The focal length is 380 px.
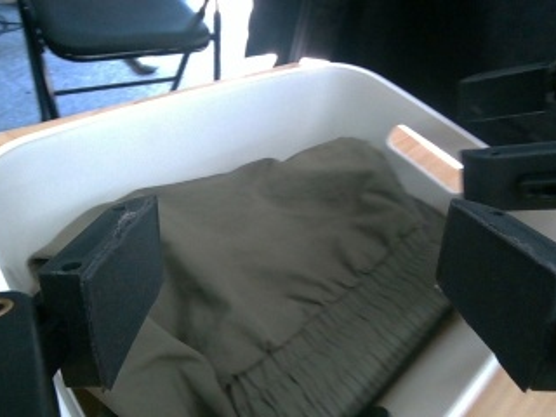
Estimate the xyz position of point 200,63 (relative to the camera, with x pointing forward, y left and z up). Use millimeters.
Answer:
(1588, 329, 616)

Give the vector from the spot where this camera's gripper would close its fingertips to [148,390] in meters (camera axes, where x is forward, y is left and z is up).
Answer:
(0.023, 0.054, -0.059)

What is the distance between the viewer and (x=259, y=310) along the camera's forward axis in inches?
7.68

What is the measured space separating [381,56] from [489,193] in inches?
50.62

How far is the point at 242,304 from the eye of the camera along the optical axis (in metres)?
0.185

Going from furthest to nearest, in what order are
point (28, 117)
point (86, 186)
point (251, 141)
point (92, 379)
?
1. point (28, 117)
2. point (251, 141)
3. point (86, 186)
4. point (92, 379)

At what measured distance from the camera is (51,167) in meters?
0.185

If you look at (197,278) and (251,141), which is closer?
(197,278)

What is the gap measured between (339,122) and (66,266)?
0.288m

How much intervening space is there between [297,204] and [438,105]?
1.064 meters

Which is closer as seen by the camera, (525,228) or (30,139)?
(525,228)

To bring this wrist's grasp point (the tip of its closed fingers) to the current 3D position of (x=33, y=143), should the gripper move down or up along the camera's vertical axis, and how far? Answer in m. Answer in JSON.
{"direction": "up", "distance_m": 0.038}

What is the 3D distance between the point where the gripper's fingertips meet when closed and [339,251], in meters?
0.144

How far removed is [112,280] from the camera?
72 mm

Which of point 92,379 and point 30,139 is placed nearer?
point 92,379

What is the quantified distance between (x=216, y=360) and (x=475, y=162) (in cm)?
13.3

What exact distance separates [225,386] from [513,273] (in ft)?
0.423

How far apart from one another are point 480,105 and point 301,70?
125 mm

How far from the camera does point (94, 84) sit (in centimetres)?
137.2

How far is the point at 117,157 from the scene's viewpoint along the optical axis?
21.0 cm

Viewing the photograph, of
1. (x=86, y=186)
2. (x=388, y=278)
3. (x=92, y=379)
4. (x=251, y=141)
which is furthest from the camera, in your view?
(x=251, y=141)

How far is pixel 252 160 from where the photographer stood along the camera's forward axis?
0.295m

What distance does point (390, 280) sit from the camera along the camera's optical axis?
9.34 inches

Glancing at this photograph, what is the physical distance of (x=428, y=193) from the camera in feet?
0.966

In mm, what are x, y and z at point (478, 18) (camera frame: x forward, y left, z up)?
(1025, -539, 512)

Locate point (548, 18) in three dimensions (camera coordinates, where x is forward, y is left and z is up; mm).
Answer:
(923, -650, 459)

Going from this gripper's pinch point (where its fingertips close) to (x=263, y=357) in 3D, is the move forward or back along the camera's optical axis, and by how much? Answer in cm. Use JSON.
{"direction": "forward", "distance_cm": 6.2}
